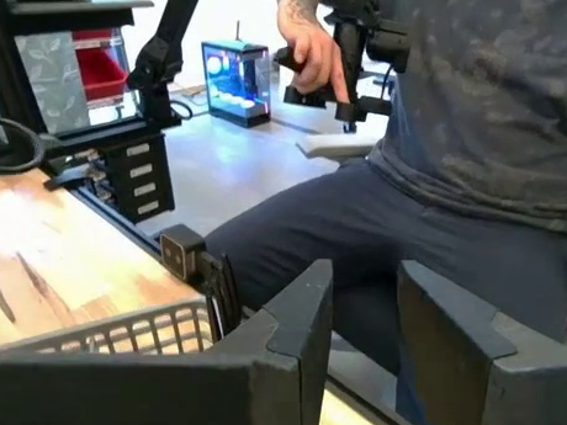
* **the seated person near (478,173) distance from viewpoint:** 642 millimeters
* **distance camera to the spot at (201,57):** 3469 millimeters
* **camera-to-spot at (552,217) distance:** 631 millimeters
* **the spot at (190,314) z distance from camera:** 249 millimeters
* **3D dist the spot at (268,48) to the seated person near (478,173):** 2882 millimeters
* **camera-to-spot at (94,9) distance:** 1095 millimeters
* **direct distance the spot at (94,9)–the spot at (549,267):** 1221 millimeters
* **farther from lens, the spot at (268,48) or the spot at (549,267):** the spot at (268,48)
